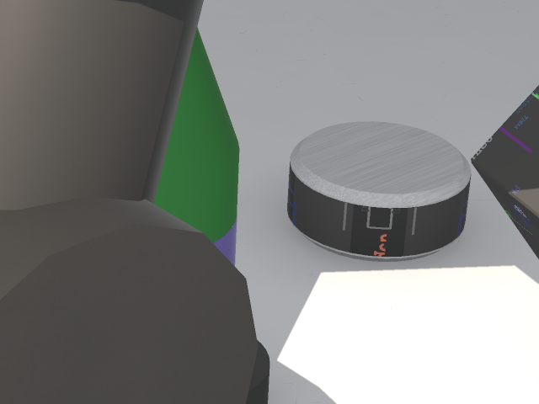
How far away does the can at pixel [378, 191] sit from the point where this was shot? (in centimetres) Number only.
Answer: 66.9
Roughly how far is pixel [103, 369] from the can at pixel [378, 191] in the actual scene? (in centimetres) Number only.
Answer: 39.6
In this photo, does pixel [227, 284] lie less than 12 centimetres from the point the shot was taken from?
Answer: No.
Determine whether pixel [334, 217] is located at a distance greater than 30 centimetres from the camera.
Answer: Yes.
Tell me: pixel [103, 369] or pixel [250, 147], which is nearer the camera?
Answer: pixel [103, 369]
